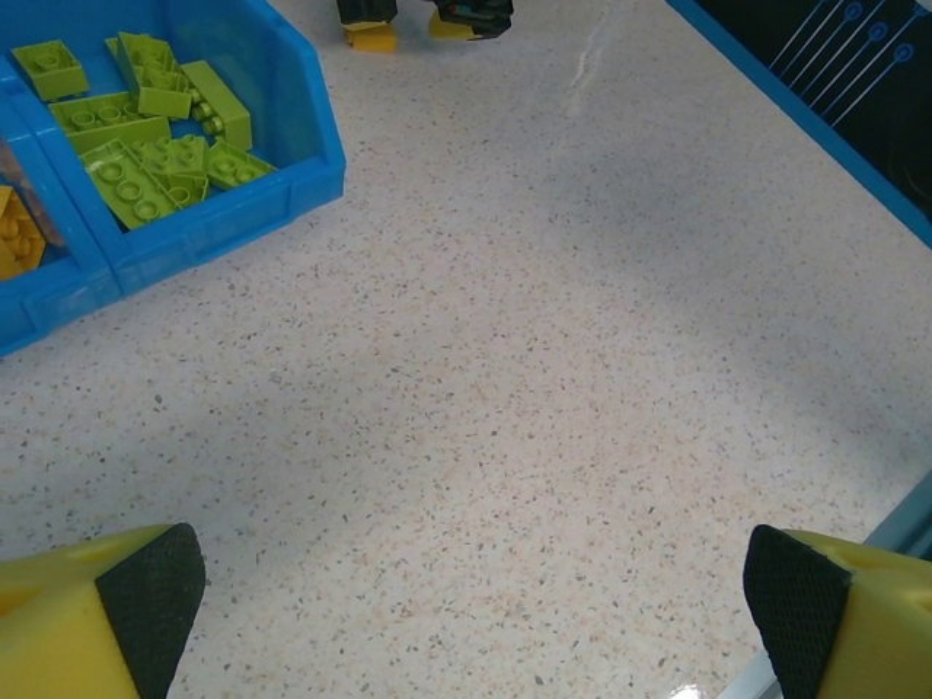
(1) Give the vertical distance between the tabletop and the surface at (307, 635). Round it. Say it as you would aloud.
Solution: zero inches
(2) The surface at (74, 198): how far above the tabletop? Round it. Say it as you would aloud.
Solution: three inches
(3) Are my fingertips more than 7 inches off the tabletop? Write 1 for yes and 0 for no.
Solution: 1
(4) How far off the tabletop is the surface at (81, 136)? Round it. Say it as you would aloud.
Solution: one inch
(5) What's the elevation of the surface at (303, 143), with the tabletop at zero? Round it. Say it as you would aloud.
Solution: two inches
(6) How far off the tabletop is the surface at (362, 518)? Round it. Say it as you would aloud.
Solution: zero inches
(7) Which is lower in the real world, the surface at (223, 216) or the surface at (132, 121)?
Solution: the surface at (132, 121)
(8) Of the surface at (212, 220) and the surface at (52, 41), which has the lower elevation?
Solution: the surface at (52, 41)
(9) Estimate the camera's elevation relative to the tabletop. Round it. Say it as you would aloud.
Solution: thirteen inches
